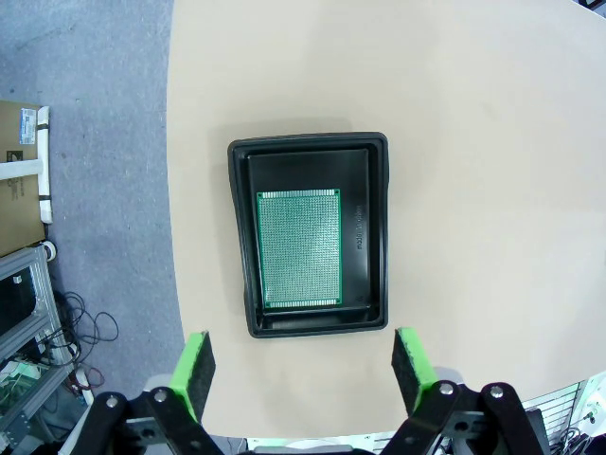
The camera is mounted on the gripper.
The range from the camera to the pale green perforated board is 32.5 cm.
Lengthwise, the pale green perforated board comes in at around 11.7 cm.
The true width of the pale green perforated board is 7.7 cm.
